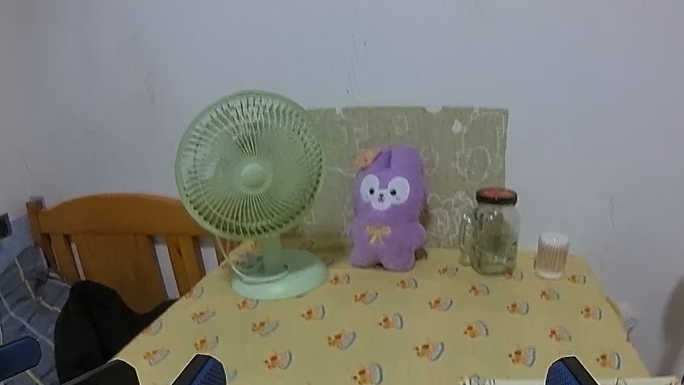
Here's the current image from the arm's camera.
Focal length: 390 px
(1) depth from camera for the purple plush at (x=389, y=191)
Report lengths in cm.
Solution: 67.1
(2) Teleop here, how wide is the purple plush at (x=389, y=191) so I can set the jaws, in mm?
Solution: 122
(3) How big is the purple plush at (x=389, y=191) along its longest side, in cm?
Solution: 22.5
